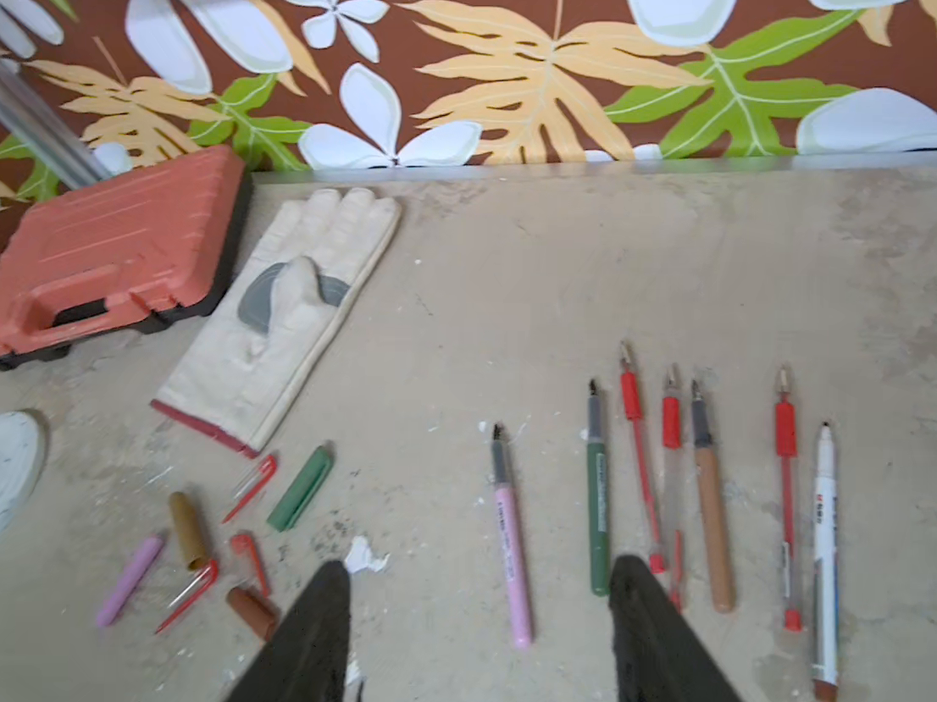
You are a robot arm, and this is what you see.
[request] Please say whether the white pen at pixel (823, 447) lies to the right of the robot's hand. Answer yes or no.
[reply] Yes
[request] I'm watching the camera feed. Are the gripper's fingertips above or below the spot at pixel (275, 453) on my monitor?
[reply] The gripper's fingertips appear below the spot at pixel (275, 453) in the picture.
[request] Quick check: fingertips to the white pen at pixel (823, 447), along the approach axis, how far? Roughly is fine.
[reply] 19 cm or so.
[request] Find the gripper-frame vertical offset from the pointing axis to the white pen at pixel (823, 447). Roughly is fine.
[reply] It's 14 cm down.
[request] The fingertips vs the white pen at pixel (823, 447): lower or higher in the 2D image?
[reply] The fingertips are lower in the 2D image.
